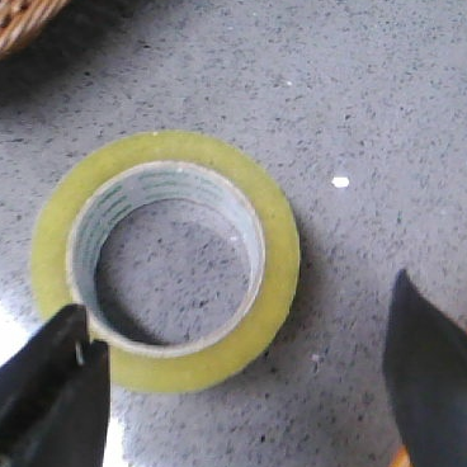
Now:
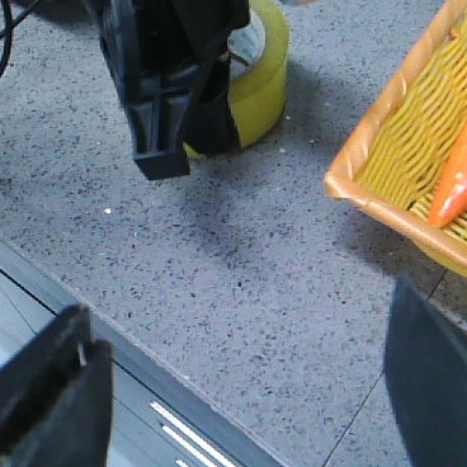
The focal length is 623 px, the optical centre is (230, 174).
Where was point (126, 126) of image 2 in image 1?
hidden
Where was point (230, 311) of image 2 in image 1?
out of view
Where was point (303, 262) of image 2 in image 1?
out of view
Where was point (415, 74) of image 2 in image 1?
out of view
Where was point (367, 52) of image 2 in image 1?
[404, 202]
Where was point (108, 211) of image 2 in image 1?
hidden
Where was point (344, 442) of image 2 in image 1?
out of view
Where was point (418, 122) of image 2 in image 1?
out of view
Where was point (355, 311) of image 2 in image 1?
out of view
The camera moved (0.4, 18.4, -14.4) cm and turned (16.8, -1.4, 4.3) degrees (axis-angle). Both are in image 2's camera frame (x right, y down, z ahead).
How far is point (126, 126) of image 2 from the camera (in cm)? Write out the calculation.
In image 1: hidden, so can't triangulate
Depth ≈ 40.9 cm
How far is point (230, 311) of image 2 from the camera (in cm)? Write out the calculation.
In image 1: out of view, so can't triangulate
Depth ≈ 33.2 cm
